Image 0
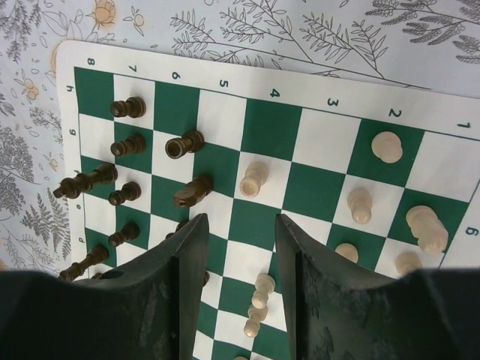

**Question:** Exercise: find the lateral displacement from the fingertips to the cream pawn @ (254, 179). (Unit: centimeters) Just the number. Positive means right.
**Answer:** 0.9

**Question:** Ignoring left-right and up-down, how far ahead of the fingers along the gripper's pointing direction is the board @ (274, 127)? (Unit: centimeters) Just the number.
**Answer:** 7.7

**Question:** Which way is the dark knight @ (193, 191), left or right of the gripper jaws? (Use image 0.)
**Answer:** left

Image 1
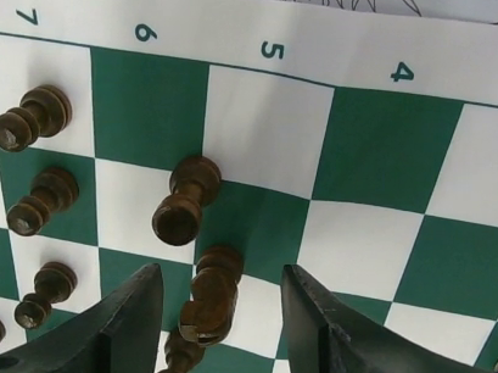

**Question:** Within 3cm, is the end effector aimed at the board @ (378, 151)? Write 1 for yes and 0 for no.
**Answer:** 0

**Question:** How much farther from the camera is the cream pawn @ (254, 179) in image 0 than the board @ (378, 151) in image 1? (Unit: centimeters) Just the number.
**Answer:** 4.1

